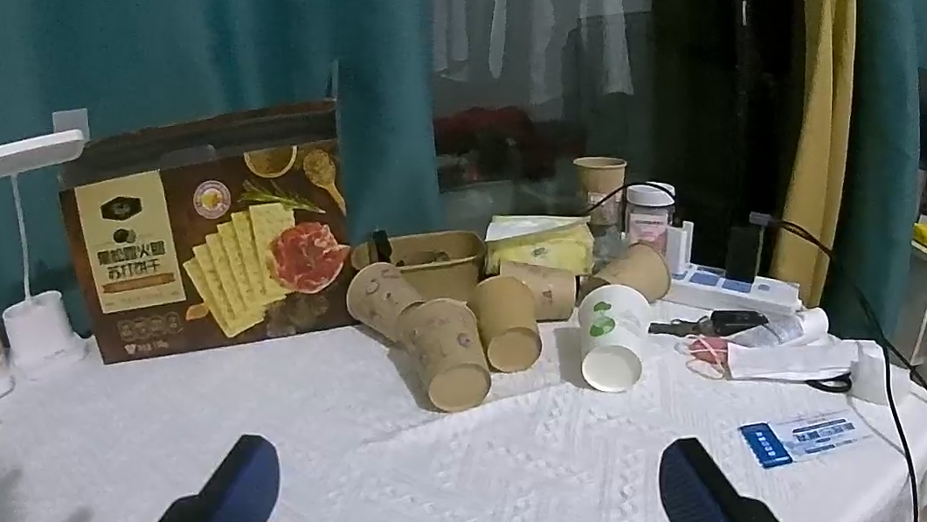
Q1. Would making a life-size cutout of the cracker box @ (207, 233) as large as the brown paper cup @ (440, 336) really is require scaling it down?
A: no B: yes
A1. B: yes

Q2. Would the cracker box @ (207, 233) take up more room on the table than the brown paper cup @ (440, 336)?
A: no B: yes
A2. B: yes

